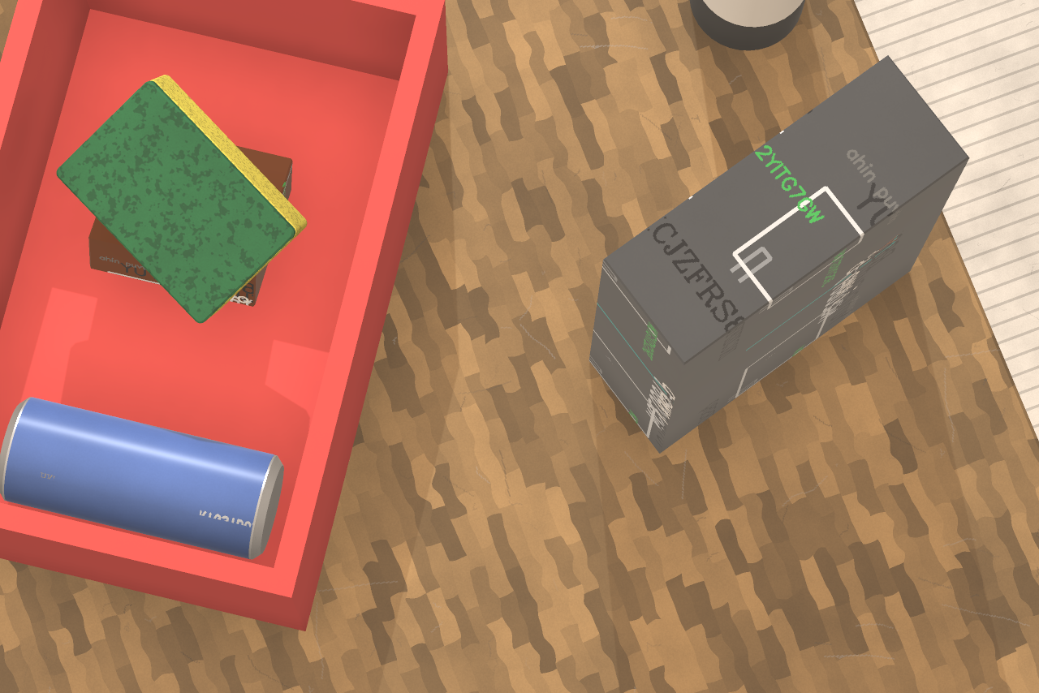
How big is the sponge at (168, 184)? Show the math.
Actual span ≈ 10.3 cm
Opposite edges: (107, 120), (255, 274)
Apparent span = √((255 - 107)² + (274 - 120)²) = 214 px
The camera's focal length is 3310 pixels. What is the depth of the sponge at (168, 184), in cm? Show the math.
Distance from the camera = focal length × actual span / apparent span = 3310 × 10.3 / 214 = 159.3 cm
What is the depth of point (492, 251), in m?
1.694
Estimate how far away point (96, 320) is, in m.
1.681
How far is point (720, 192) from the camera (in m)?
1.478
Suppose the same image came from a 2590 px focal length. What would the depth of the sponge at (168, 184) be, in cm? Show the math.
Distance from the camera = focal length × actual span / apparent span = 2590 × 10.3 / 214 = 124.7 cm
